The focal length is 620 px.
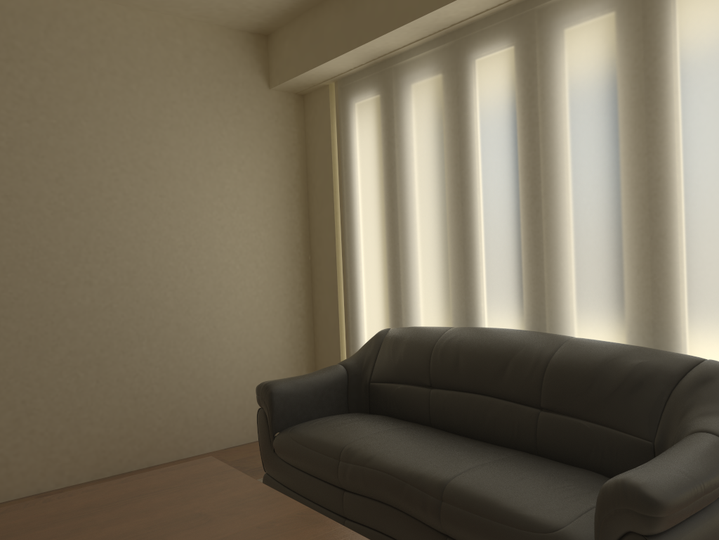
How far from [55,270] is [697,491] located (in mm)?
3483

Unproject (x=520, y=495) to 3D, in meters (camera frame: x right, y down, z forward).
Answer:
(0.57, 0.79, 2.19)

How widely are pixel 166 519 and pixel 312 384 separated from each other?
155 cm

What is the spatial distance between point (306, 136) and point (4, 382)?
2.67 m

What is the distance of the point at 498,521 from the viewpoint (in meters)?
2.13

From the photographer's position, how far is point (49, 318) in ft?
12.2

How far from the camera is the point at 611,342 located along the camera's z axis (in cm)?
266

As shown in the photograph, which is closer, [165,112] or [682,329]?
[682,329]

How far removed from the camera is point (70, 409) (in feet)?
12.5

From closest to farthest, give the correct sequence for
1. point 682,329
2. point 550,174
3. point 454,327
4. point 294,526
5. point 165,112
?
point 294,526
point 682,329
point 550,174
point 454,327
point 165,112

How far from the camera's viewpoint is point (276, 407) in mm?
3374

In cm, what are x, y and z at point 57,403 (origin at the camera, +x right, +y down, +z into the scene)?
(-182, 81, 376)

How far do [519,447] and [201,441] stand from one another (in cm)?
241

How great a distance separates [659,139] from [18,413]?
368 centimetres

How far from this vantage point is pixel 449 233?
3.67 metres

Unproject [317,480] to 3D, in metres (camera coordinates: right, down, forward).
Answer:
(-0.20, 1.03, 3.04)

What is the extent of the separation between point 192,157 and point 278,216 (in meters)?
0.78

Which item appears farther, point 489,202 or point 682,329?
point 489,202

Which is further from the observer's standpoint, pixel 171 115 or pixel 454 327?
pixel 171 115

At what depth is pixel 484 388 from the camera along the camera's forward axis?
295 centimetres

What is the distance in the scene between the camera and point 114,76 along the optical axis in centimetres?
398

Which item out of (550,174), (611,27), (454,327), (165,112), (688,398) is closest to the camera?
(688,398)

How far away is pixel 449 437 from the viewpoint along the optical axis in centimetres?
290
